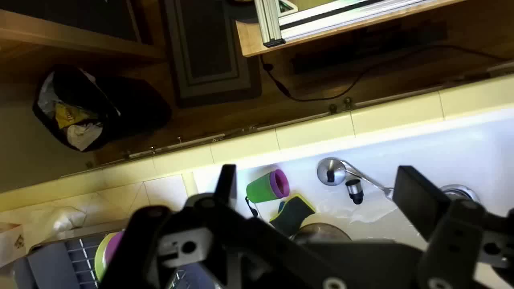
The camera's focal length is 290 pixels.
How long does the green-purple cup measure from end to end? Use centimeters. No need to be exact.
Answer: 12 centimetres.
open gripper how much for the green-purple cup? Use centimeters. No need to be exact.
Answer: 7 centimetres.
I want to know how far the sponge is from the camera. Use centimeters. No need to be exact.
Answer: 81 centimetres.
